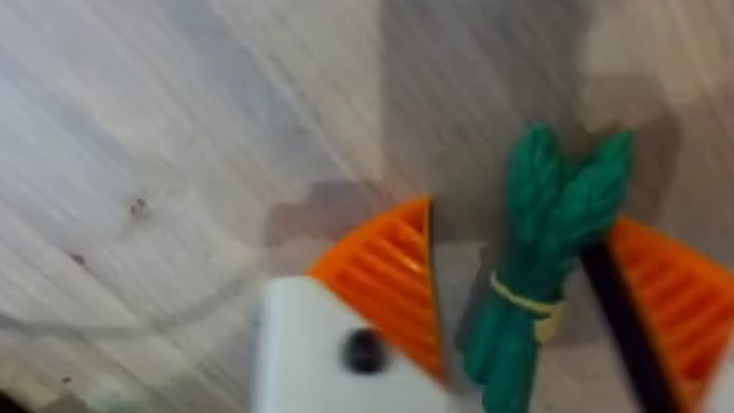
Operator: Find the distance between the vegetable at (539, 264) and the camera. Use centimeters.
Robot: About 17.9 centimeters
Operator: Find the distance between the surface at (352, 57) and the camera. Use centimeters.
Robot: About 16.6 centimeters
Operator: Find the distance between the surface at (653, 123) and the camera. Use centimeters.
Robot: About 18.5 centimeters
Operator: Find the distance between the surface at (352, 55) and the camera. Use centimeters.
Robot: About 16.5 centimeters
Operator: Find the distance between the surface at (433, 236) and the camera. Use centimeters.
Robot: About 19.4 centimeters
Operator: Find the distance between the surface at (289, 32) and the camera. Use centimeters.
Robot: About 16.1 centimeters
